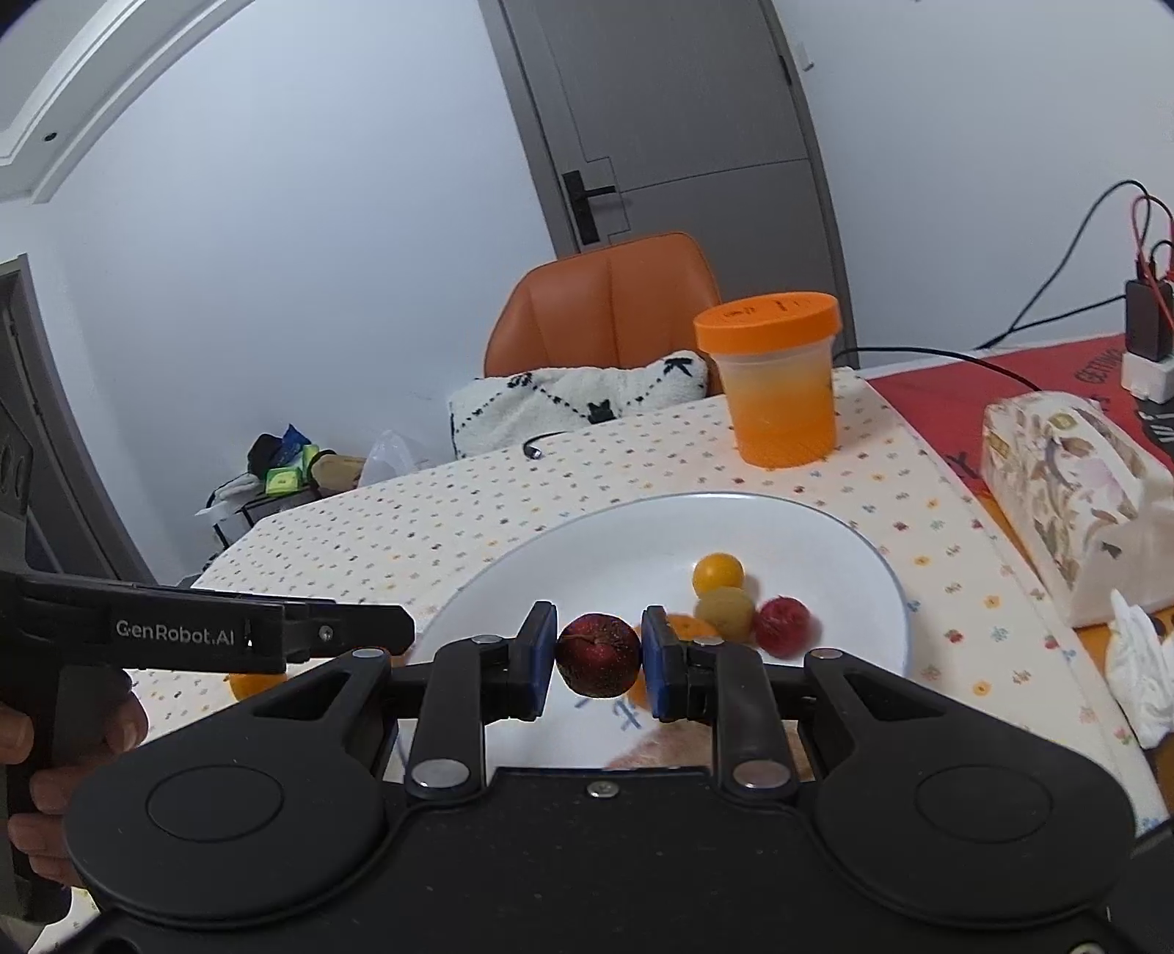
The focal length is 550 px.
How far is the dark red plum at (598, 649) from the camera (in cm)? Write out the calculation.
Real size ≈ 2.0 cm
Opposite edges: (598, 613), (598, 698)
Size in the image = 698 − 613 = 85 px
Depth = focal length × real size / size in the image = 550 × 2.0 / 85 = 12.9 cm
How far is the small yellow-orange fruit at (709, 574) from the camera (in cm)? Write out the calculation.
Real size ≈ 2.4 cm
Opposite edges: (692, 579), (742, 567)
Size in the image = √((742 − 692)² + (579 − 567)²) = 51 px
Depth = focal length × real size / size in the image = 550 × 2.4 / 51 = 25.9 cm
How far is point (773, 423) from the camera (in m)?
0.356
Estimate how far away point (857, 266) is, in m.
1.446
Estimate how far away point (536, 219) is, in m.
1.554
